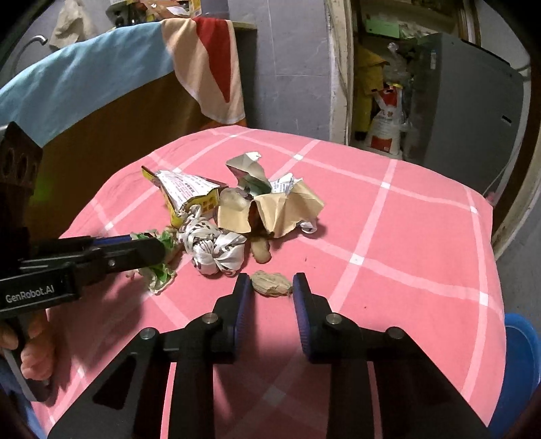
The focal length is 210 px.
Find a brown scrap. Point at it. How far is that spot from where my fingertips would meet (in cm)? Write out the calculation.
Where the fingertips would meet: at (270, 282), depth ≈ 12.9 cm
Brown scrap: at (271, 283), depth ≈ 11.7 cm
Ahead = object depth - fingertip depth = 11.7 - 12.9 = -1.2 cm
Right of the fingertips ≈ 0.1 cm
Down from the fingertips ≈ -0.3 cm
Straight-line distance = sqrt(ahead^2 + right^2 + down^2) = sqrt((-1.2)^2 + 0.1^2 + (-0.3)^2) = 1.2 cm
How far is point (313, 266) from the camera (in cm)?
13.5
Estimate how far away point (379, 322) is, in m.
0.098
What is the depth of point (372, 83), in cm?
99.5
